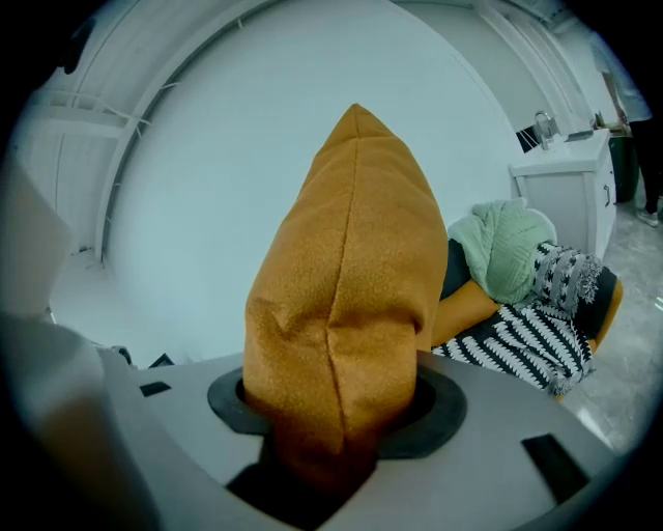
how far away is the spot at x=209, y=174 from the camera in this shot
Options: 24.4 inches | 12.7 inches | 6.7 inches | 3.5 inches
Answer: 24.4 inches
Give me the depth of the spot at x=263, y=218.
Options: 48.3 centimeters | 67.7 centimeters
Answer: 67.7 centimeters
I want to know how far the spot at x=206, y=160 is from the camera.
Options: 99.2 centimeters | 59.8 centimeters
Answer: 59.8 centimeters
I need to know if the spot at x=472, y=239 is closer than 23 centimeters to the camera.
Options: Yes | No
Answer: No
